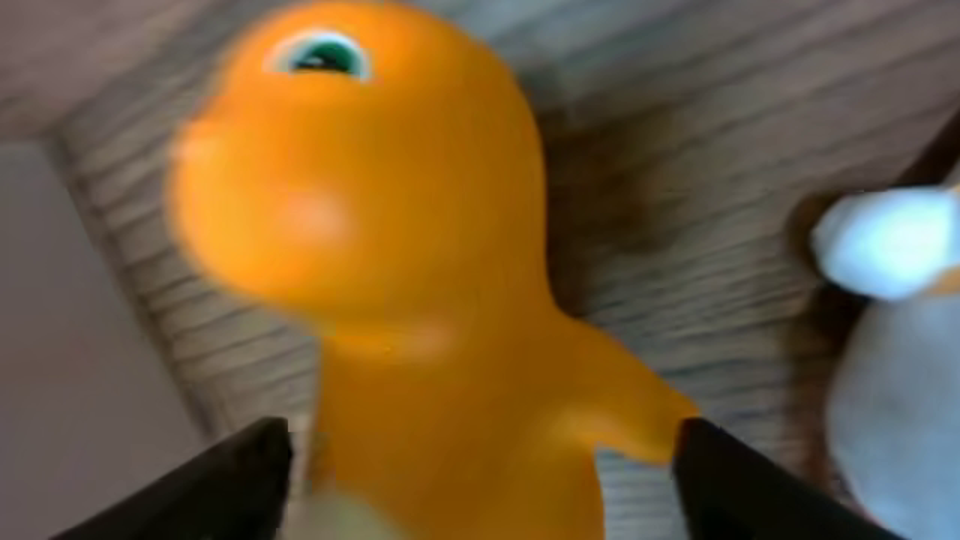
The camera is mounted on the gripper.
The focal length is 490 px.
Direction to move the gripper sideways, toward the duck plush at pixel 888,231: right.
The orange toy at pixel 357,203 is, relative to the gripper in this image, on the left.
